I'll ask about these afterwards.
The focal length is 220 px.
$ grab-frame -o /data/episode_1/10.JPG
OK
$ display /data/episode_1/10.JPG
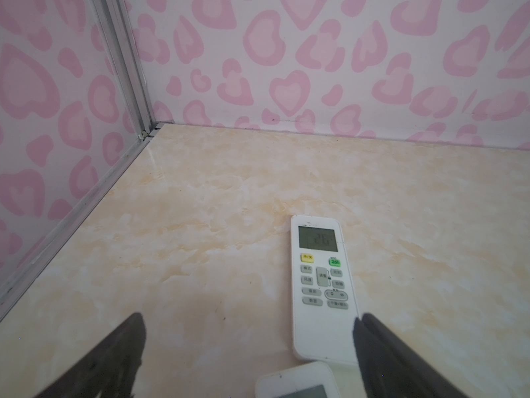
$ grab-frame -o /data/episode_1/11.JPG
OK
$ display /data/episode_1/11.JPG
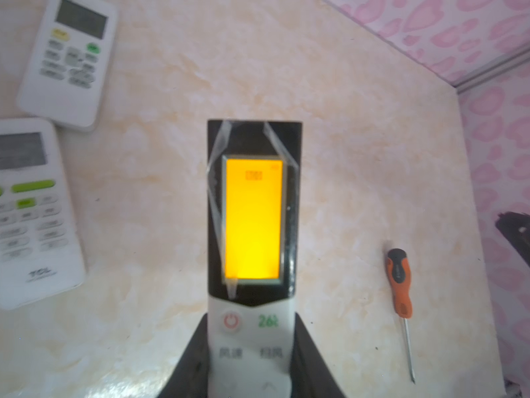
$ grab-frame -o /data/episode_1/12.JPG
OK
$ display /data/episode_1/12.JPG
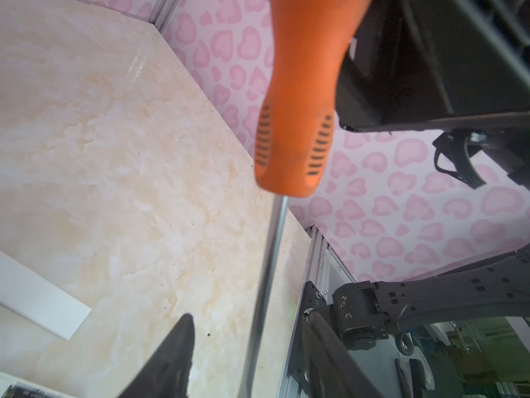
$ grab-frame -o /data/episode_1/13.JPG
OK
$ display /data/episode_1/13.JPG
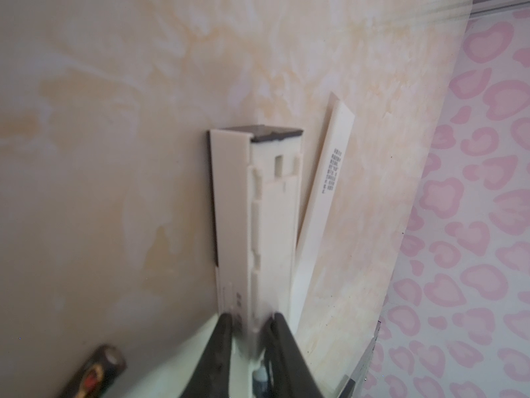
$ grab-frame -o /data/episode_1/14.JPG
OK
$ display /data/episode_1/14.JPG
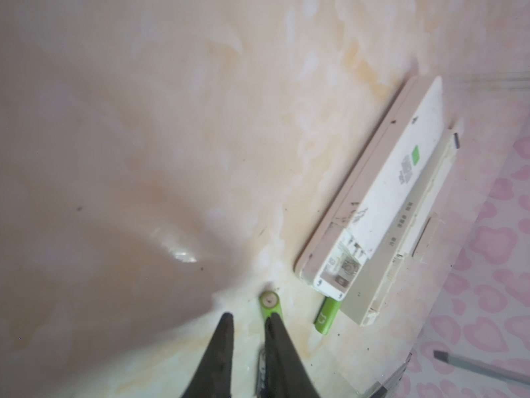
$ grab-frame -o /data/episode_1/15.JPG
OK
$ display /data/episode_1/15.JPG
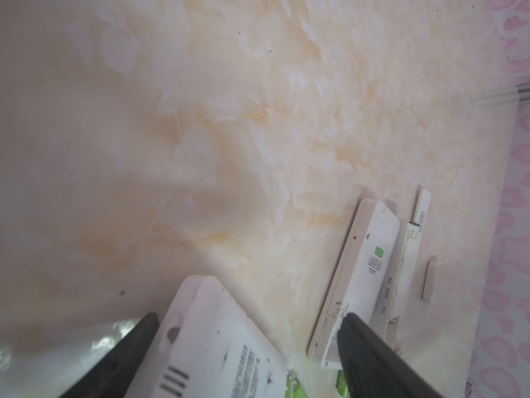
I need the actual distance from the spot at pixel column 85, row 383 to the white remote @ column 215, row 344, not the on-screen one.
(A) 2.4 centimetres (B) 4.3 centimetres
(B) 4.3 centimetres
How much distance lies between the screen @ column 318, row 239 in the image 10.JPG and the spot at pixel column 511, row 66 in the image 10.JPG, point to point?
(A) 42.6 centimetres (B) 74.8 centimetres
(A) 42.6 centimetres
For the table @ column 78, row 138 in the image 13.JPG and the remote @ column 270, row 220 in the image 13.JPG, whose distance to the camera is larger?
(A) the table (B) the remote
(B) the remote
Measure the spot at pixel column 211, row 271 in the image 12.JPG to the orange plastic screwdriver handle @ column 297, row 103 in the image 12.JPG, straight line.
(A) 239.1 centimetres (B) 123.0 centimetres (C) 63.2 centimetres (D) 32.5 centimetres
(D) 32.5 centimetres
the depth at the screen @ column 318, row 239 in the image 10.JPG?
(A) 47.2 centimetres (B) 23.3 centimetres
(B) 23.3 centimetres
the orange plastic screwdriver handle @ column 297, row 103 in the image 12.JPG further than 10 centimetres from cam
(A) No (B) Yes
(A) No
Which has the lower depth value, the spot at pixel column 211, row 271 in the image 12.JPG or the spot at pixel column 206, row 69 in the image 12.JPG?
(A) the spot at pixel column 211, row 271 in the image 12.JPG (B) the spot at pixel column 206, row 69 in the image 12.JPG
(A) the spot at pixel column 211, row 271 in the image 12.JPG
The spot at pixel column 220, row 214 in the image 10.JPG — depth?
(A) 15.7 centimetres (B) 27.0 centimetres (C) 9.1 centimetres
(B) 27.0 centimetres
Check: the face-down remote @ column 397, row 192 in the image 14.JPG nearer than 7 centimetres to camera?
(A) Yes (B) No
(B) No
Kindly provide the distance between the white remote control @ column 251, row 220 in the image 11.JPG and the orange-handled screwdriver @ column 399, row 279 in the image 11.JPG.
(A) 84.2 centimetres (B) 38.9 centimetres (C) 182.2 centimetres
(B) 38.9 centimetres
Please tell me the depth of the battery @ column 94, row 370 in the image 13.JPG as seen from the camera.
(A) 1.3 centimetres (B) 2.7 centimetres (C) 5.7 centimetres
(C) 5.7 centimetres
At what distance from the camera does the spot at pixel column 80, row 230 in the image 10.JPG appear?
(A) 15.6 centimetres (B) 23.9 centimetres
(B) 23.9 centimetres
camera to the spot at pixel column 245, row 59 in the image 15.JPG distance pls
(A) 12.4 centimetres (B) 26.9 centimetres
(A) 12.4 centimetres
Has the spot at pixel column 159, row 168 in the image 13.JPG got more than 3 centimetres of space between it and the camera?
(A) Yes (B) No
(A) Yes
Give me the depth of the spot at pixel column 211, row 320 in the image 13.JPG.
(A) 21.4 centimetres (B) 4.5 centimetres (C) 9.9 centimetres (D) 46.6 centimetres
(C) 9.9 centimetres
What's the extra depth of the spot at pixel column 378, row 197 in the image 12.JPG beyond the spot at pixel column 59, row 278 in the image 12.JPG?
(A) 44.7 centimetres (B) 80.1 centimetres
(A) 44.7 centimetres
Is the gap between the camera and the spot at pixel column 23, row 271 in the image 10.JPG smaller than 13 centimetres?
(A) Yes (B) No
(B) No
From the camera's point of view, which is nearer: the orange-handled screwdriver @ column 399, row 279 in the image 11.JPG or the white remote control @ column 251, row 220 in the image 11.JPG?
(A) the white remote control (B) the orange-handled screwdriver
(A) the white remote control
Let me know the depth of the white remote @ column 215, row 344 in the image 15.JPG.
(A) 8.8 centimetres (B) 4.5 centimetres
(A) 8.8 centimetres
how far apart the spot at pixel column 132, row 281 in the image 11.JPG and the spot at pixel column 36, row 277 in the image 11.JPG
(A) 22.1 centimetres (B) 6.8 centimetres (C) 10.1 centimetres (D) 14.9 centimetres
(B) 6.8 centimetres
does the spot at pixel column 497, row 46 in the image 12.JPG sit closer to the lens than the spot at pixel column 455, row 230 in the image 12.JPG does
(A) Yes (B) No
(A) Yes
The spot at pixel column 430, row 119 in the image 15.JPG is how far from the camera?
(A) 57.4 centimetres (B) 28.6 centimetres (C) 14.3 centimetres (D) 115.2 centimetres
(B) 28.6 centimetres
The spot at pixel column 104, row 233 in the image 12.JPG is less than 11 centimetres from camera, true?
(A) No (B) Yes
(A) No
